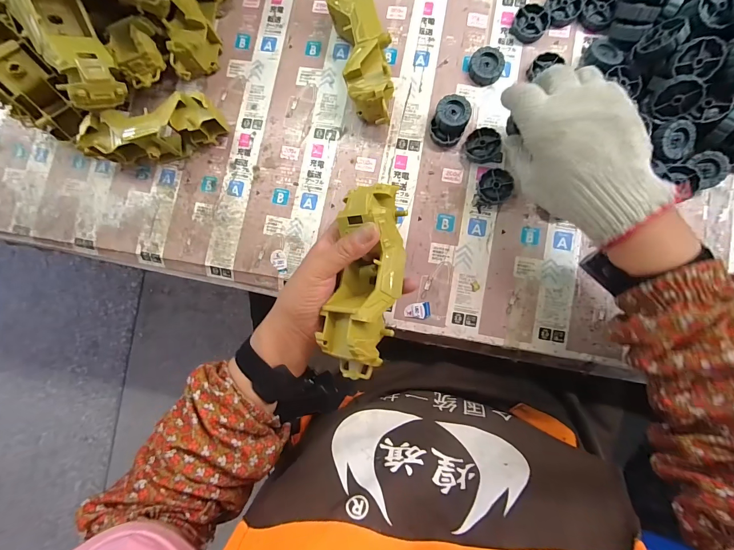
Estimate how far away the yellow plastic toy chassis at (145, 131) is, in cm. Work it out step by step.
Endpoints: (79, 150), (222, 114)
Real span ≈ 17.6 cm
Span in pixels = √((222 - 79)² + (150 - 114)²) = 147 px
Focal length ≈ 330 px
Depth = focal length · real span / span in pixels = 330 · 17.6 / 147 = 39.5 cm
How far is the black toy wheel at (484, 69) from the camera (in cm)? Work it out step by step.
Endpoints: (485, 46), (485, 86)
Real span ≈ 4.6 cm
Span in pixels = 86 - 46 = 40 px
Depth = focal length · real span / span in pixels = 330 · 4.6 / 40 = 37.9 cm
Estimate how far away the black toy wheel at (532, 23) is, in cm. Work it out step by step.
Endpoints: (542, 5), (518, 40)
Real span ≈ 4.9 cm
Span in pixels = √((542 - 518)² + (40 - 5)²) = 42 px
Depth = focal length · real span / span in pixels = 330 · 4.9 / 42 = 38.5 cm
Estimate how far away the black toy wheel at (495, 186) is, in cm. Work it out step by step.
Endpoints: (495, 168), (495, 205)
Real span ≈ 4.2 cm
Span in pixels = 205 - 168 = 37 px
Depth = focal length · real span / span in pixels = 330 · 4.2 / 37 = 37.5 cm
